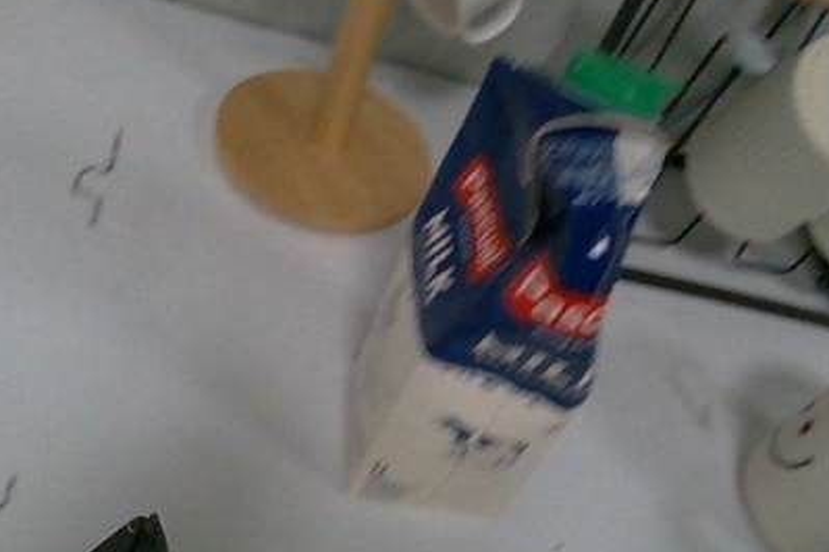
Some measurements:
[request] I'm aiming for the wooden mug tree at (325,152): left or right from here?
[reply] left
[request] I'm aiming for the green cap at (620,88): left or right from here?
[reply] right
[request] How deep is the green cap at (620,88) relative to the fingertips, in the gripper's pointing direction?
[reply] 0.171 meters
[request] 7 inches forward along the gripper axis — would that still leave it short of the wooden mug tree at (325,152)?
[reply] yes
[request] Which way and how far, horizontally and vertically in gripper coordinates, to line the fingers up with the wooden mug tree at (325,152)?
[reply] 0.058 meters to the left / 0.065 meters down
